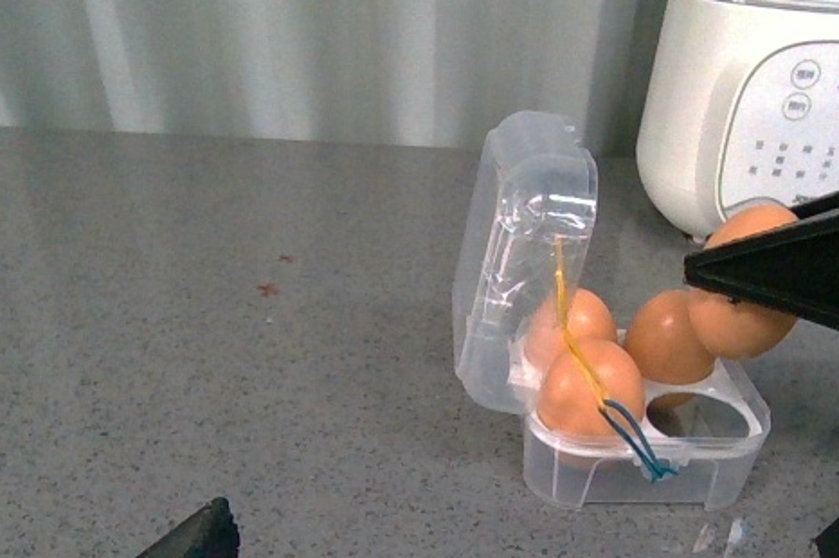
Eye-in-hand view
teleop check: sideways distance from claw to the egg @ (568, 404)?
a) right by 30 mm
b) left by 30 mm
a) right by 30 mm
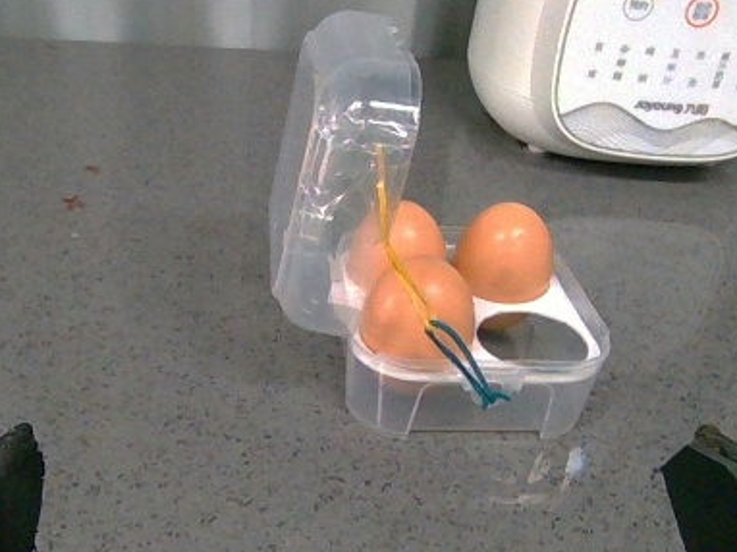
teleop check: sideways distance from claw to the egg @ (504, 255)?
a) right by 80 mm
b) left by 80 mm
a) right by 80 mm
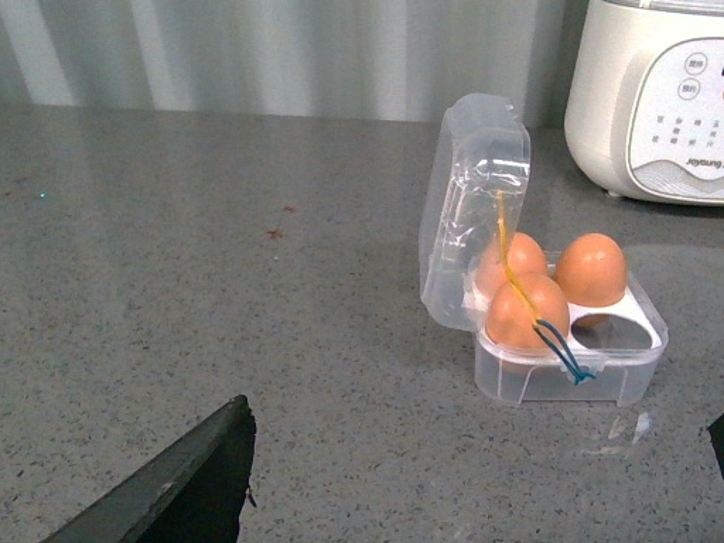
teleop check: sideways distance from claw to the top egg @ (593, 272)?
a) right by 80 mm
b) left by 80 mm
a) right by 80 mm
